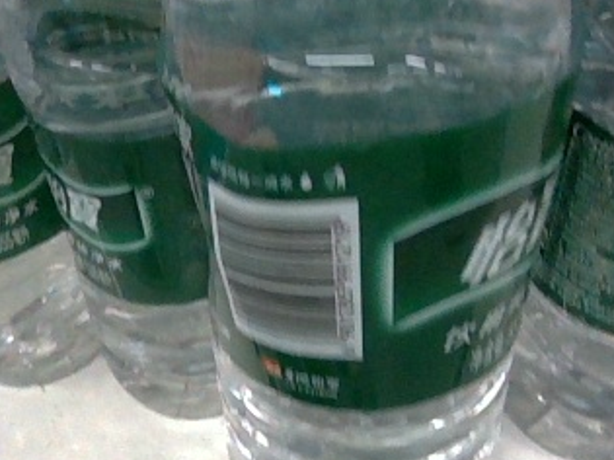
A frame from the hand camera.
Input: nearer the camera? the surface at (100, 252) or the surface at (123, 92)
Output: surface at (123, 92)
Input: Which is at a greater distance from the camera, the surface at (22, 369) or the surface at (459, 229)?
Output: surface at (22, 369)
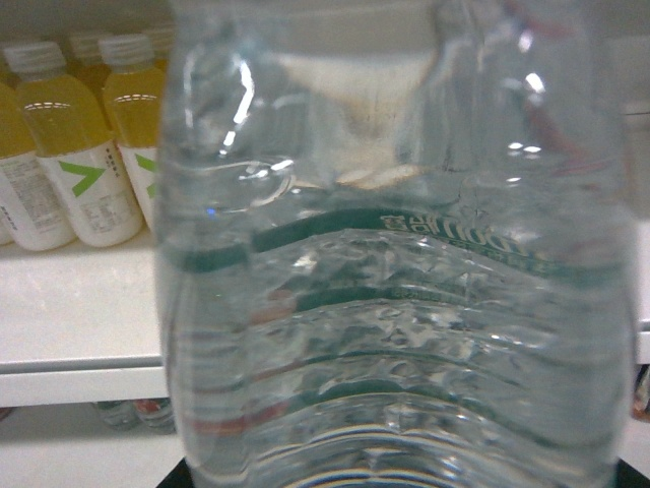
Input: nearer the camera? the surface at (134, 347) or the surface at (138, 293)
Output: surface at (134, 347)
Input: Which is at a greater distance from the camera, the surface at (12, 364) or the surface at (101, 162)?
Output: surface at (101, 162)
